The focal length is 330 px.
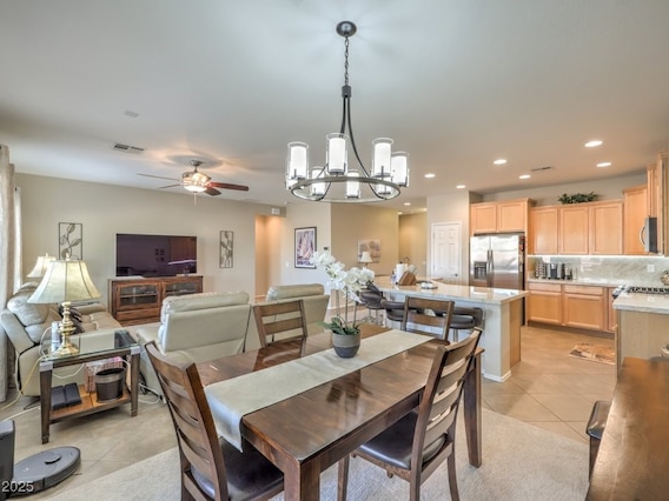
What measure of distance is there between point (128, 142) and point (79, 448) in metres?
3.05

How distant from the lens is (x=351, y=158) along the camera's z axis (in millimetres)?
4362

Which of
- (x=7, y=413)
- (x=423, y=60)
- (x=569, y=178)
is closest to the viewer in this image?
(x=423, y=60)

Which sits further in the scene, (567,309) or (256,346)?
(567,309)

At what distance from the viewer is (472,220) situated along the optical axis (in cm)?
655

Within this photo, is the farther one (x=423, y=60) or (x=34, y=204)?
(x=34, y=204)

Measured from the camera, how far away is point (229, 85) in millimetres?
2502

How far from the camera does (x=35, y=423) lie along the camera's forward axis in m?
2.72

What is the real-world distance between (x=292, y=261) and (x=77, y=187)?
4.59 meters

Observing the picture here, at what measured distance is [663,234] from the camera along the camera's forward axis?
9.93ft

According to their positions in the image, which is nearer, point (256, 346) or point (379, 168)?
point (379, 168)

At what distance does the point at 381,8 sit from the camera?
1670 mm

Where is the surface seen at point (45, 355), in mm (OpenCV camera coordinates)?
(-2308, 843, 2700)

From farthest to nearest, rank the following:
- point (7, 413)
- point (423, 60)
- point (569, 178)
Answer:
point (569, 178)
point (7, 413)
point (423, 60)

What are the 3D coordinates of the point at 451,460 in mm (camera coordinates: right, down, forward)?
(621, 1109, 1715)

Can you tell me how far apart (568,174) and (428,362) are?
16.1ft

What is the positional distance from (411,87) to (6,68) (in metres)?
2.83

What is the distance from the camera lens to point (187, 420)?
1295 millimetres

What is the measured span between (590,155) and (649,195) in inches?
31.9

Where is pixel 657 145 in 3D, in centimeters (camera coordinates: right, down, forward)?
(376, -122, 370)

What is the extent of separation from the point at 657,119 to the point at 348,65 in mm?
3056

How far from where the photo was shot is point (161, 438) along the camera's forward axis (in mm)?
2533

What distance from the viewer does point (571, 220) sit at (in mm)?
5622
